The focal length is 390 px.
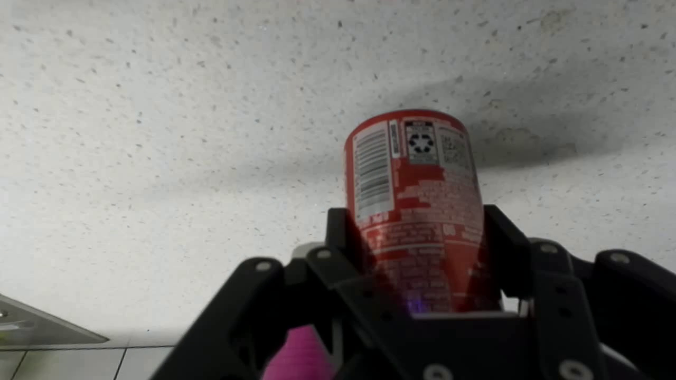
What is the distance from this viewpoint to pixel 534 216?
0.256 metres

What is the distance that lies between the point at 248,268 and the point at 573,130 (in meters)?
0.172

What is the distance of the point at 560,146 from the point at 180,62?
0.193 metres

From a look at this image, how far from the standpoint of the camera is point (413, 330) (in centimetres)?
8.1

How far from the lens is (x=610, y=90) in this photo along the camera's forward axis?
0.568 feet

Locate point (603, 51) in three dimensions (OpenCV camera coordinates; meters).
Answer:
(0.108, -0.055, 0.158)

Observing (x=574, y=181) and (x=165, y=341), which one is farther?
(x=165, y=341)

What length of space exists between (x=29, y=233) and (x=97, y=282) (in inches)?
3.90

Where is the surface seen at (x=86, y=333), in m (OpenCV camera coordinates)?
(-0.352, 0.204, 0.532)

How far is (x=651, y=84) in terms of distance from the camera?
17.0 cm

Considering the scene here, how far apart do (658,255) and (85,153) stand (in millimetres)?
400

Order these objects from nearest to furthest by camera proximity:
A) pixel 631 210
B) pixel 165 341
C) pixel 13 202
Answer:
pixel 631 210, pixel 13 202, pixel 165 341

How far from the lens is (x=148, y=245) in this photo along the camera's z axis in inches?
12.50

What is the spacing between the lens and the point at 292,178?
0.235m

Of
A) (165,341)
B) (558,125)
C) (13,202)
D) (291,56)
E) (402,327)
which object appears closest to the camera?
(402,327)

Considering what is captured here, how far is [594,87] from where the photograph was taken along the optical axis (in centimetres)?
17.3

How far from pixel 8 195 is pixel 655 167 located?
40.6 centimetres

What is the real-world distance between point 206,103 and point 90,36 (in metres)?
0.053

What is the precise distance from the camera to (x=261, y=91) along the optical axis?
183 mm

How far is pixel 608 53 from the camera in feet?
0.521

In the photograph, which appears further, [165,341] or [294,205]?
[165,341]

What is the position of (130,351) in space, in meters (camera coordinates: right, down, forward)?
(-0.322, 0.253, 0.589)

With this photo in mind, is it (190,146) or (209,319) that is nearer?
(209,319)
